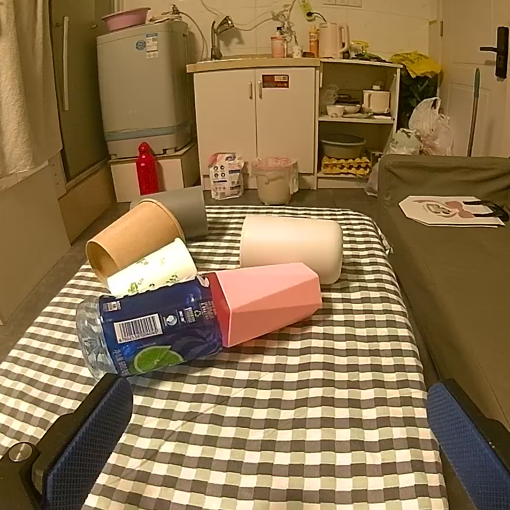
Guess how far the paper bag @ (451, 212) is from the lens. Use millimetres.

1023 millimetres

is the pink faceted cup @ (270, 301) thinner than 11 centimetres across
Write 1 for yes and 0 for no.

1

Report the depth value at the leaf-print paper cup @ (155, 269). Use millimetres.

302 millimetres

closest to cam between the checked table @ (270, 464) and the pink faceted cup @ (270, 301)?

the checked table

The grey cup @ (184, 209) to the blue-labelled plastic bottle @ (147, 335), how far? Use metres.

0.24 metres

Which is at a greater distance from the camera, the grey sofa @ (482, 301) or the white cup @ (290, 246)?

the grey sofa

